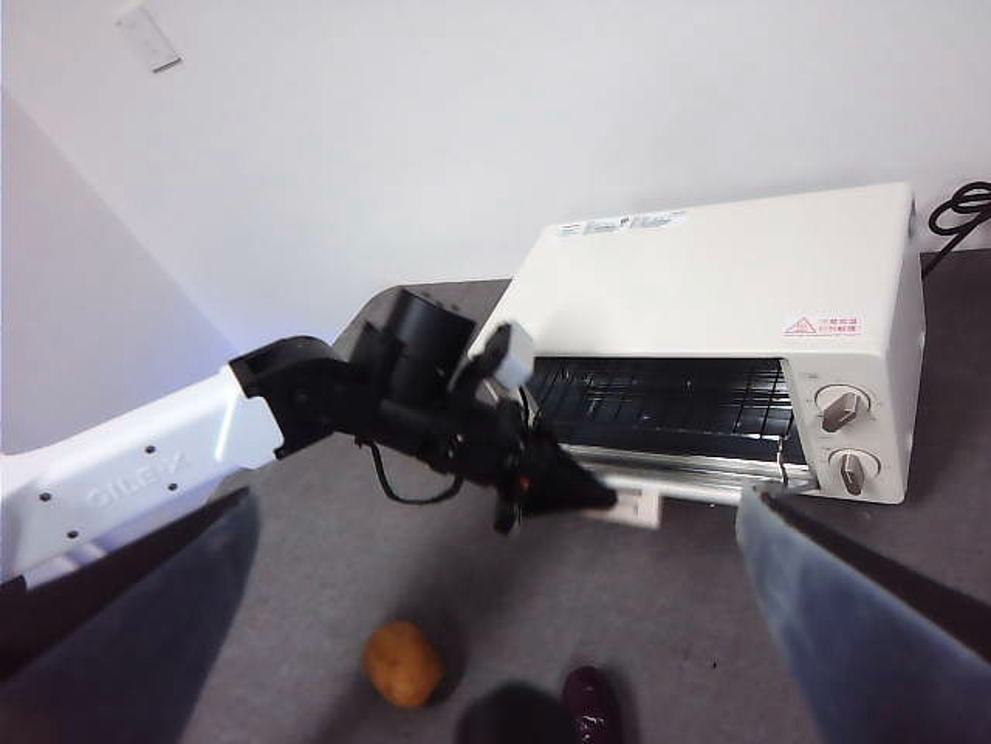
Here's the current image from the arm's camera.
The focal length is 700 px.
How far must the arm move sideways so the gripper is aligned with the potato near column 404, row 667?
11 millimeters to the left, roughly.

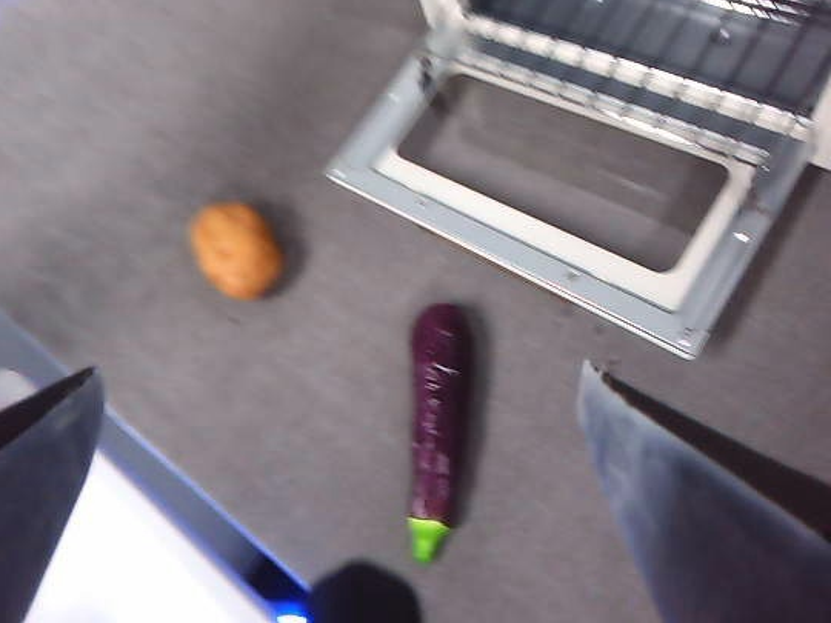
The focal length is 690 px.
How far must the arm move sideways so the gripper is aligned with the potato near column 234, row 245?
90 millimeters to the left, roughly.

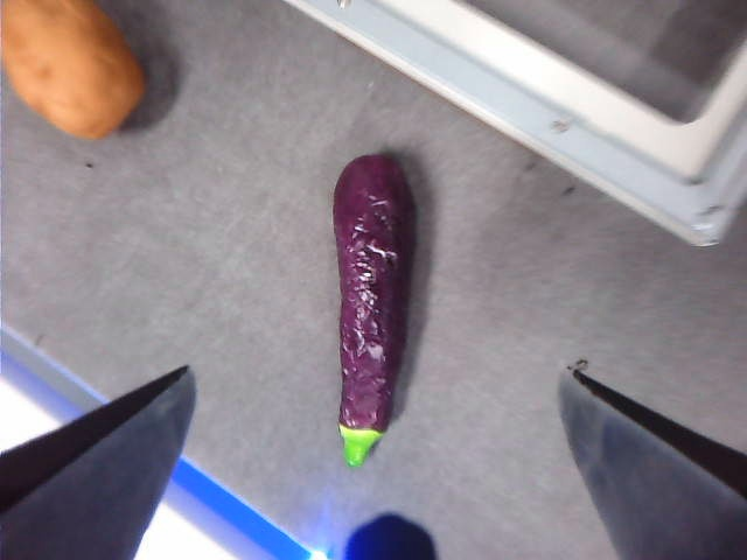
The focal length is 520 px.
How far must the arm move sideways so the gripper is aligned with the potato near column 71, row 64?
156 millimeters to the left, roughly.

